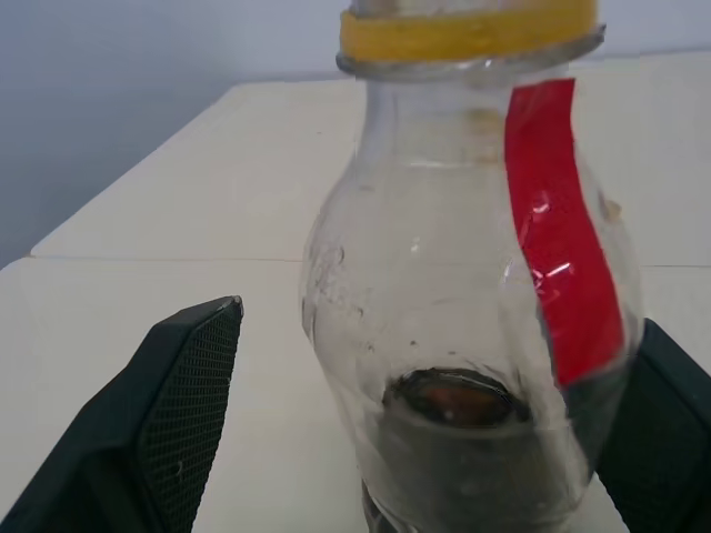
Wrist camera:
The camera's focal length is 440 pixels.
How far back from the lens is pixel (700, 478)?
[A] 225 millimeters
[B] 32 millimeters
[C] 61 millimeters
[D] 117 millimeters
C

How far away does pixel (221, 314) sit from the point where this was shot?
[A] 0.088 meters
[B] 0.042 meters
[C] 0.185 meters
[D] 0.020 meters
A

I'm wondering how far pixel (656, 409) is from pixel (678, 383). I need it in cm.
0.5 centimeters.

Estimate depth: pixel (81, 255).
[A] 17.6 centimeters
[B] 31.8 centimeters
B

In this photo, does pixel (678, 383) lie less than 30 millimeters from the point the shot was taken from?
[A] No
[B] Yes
A

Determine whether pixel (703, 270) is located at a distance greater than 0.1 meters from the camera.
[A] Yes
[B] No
A

